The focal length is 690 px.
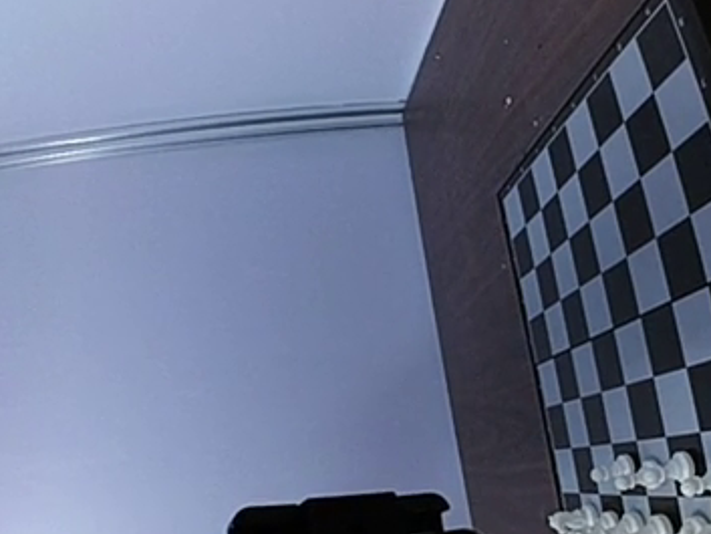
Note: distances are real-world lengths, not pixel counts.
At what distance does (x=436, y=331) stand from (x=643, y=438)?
21.10 inches

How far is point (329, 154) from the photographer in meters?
0.937

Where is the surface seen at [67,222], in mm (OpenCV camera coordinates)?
(-396, -61, 883)

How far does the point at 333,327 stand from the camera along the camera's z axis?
0.866 meters

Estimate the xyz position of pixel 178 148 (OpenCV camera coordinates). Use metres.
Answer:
(-0.248, -0.163, 0.924)

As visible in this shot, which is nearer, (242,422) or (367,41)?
(367,41)

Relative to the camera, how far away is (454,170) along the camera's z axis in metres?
0.697

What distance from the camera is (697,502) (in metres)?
0.284

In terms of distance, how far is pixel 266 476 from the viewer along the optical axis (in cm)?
80.9

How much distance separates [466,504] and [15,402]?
1.942ft

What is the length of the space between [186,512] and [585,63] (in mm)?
680

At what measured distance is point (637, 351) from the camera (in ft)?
1.095

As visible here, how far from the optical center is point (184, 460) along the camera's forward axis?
0.807 meters

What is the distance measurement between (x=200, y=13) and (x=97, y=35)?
0.120m

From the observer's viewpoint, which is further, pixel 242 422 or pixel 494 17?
pixel 242 422

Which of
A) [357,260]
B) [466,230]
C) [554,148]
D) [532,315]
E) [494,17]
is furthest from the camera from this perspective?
[357,260]

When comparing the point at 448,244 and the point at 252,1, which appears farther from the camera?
the point at 448,244

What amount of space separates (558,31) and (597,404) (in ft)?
0.794

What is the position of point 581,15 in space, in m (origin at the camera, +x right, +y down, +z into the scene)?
(0.135, -0.157, 0.386)

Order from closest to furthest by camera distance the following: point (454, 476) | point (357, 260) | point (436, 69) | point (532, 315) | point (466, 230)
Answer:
1. point (532, 315)
2. point (466, 230)
3. point (436, 69)
4. point (454, 476)
5. point (357, 260)

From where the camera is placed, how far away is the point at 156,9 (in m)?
0.668

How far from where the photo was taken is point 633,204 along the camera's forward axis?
324 mm

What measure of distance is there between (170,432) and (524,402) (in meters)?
0.463
